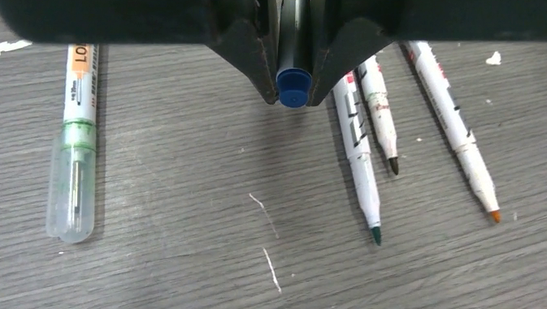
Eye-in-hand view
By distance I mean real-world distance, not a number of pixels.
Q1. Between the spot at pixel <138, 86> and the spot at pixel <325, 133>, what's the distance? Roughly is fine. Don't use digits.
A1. eight centimetres

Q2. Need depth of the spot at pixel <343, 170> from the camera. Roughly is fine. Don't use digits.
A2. fifteen centimetres

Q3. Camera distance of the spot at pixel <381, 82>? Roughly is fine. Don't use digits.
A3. fifteen centimetres

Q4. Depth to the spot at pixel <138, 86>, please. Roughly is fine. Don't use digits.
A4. fifteen centimetres

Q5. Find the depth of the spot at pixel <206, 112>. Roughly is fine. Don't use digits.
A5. fifteen centimetres

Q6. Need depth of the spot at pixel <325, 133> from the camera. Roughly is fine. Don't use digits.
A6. fifteen centimetres

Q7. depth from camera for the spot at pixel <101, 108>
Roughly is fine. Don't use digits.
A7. fifteen centimetres

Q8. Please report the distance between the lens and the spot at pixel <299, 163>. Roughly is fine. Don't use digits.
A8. fifteen centimetres

